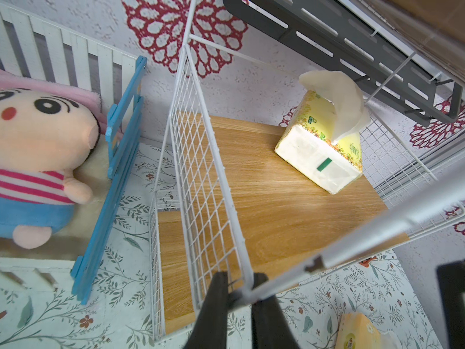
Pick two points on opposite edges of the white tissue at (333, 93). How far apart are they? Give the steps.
Actual size ~ 7.0 cm
Opposite edges: (321, 70), (355, 132)
Size in pixels = sqrt((355 - 321)**2 + (132 - 70)**2) = 71 px
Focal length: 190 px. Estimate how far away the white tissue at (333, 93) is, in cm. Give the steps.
Depth = focal length * actual size / size in pixels = 190 * 7.0 / 71 = 18.7 cm
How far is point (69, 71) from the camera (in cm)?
30.4
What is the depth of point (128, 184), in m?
0.40
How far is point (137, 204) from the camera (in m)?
0.39
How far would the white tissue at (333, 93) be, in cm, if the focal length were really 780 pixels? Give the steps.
Depth = focal length * actual size / size in pixels = 780 * 7.0 / 71 = 76.9 cm
